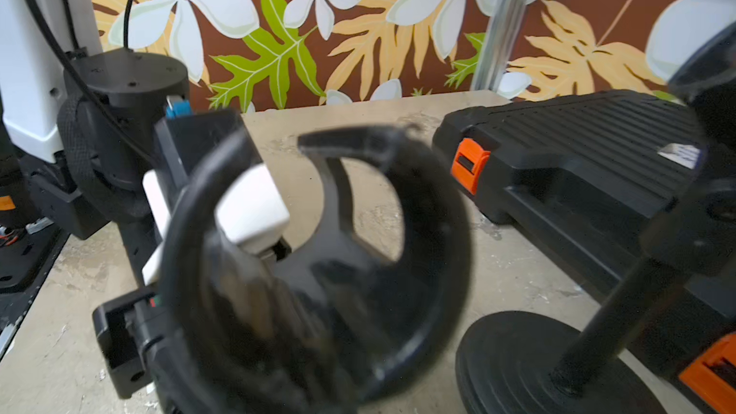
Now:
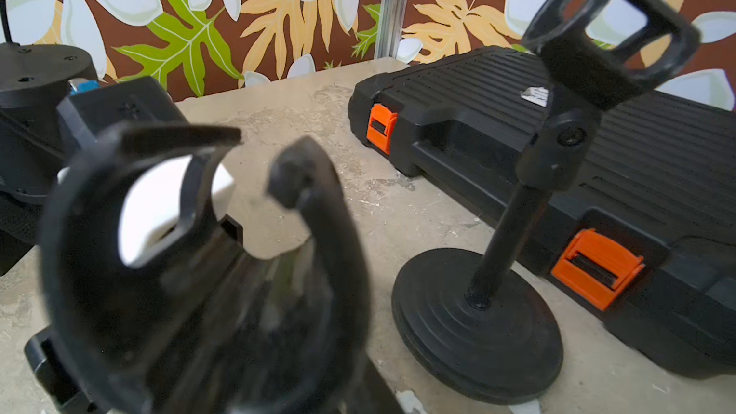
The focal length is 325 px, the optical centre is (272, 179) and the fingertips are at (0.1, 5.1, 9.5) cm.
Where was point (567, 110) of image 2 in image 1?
[726, 176]
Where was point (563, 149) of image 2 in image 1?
[715, 224]
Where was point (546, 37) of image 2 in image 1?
[704, 84]
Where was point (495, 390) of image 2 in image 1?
out of view
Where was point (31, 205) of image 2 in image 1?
[117, 188]
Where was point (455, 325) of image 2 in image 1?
[533, 406]
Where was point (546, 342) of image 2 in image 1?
out of view
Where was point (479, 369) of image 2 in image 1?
out of view
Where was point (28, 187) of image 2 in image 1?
[118, 172]
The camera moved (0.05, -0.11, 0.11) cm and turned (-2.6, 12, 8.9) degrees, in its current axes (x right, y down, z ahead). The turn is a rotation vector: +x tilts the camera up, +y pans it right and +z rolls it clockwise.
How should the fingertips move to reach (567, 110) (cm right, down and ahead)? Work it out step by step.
Match in image 1: (726, 176)
Lens distortion: small
Without the rotation = (726, 176) rotated by (2.6, -12, -8.9) degrees = (565, 112)
Shift in x = 565 - 567 = -2 px, too small to triangulate
Depth by eye: about 15.0 cm
Right of the camera: about 13.7 cm
Down from the camera: about -3.0 cm
Offset = (right, down, depth) - fingertips = (13.7, -3.0, 15.0) - (0.1, 5.1, 9.5) = (13.6, -8.1, 5.5) cm
If I closed now, would that point be between the fingertips? no
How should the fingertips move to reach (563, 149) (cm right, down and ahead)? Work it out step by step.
Match in image 1: (715, 224)
Lens distortion: small
Without the rotation = (715, 224) rotated by (2.6, -12, -8.9) degrees = (562, 151)
Shift in y = 151 - 149 = 2 px, too small to triangulate
Depth by eye: about 15.4 cm
Right of the camera = (x - centre x) * depth / focal length = (563 - 272) * 15.4 / 325 = 13.8 cm
Down from the camera = (y - centre y) * depth / focal length = (149 - 179) * 15.4 / 325 = -1.4 cm
Offset = (right, down, depth) - fingertips = (13.8, -1.4, 15.4) - (0.1, 5.1, 9.5) = (13.7, -6.5, 5.9) cm
If I closed now, would that point be between the fingertips? no
